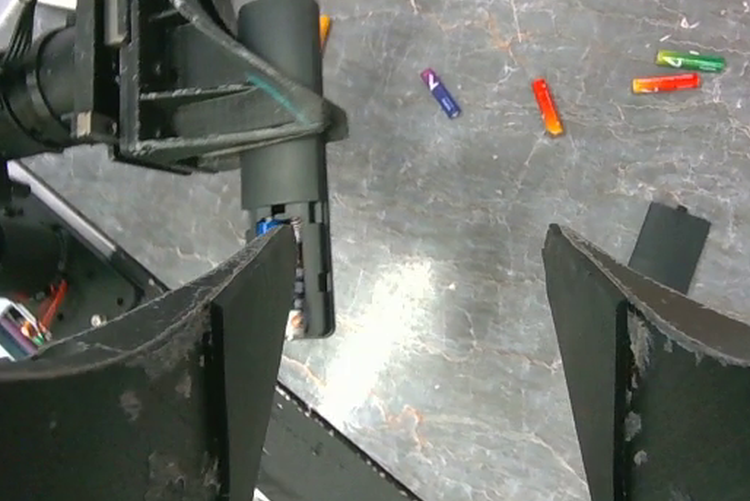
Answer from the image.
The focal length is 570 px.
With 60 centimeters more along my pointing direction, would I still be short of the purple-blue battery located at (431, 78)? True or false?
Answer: false
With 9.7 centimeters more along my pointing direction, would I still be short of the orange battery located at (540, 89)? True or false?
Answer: true
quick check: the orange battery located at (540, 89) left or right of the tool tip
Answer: right
